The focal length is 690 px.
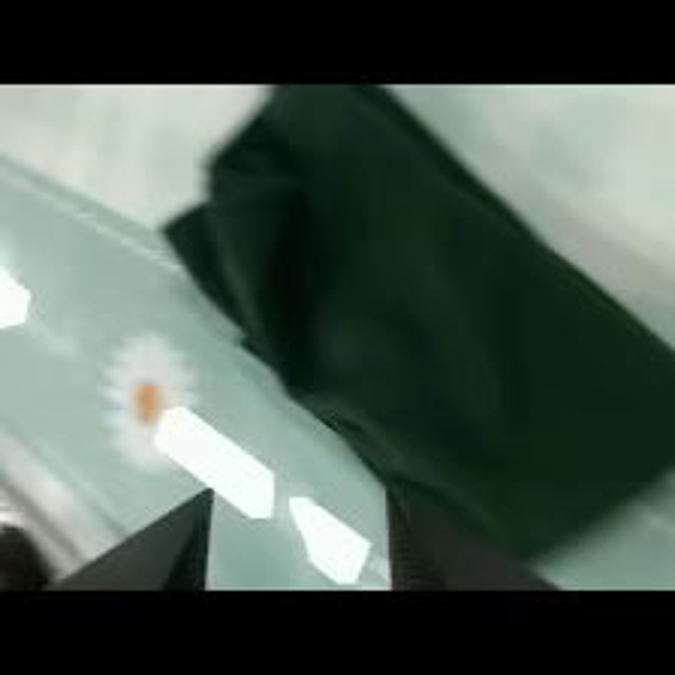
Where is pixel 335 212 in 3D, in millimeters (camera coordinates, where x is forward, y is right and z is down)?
(431, 27, -102)

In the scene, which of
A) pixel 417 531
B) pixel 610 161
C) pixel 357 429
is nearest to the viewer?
pixel 417 531

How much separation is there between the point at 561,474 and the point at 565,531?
31 mm

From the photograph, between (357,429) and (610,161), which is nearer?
(610,161)

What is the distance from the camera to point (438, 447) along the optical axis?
0.40m

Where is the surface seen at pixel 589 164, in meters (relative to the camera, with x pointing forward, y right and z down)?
(0.326, 0.139, -0.099)

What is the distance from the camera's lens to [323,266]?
44.0 centimetres

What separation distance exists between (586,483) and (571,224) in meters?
0.13

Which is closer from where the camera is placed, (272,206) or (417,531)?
(417,531)

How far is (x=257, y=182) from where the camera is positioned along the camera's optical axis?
45.6cm

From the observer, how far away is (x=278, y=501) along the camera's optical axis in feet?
1.64

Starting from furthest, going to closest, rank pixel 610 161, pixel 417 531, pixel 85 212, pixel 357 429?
pixel 85 212, pixel 357 429, pixel 610 161, pixel 417 531

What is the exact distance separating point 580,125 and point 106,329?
1.391 feet

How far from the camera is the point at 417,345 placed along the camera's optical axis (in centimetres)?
40.1

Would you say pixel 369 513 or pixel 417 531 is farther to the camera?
pixel 369 513

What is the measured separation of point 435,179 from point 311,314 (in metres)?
0.12

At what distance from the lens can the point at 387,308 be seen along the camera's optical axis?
0.41m

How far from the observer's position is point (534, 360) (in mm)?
356

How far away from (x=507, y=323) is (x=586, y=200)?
7.1cm

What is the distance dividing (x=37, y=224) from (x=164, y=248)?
20.0 centimetres

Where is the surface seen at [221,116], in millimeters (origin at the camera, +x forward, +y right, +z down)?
(488, -51, -183)

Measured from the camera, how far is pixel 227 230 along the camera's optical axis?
0.45m

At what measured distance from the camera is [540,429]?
1.177 feet
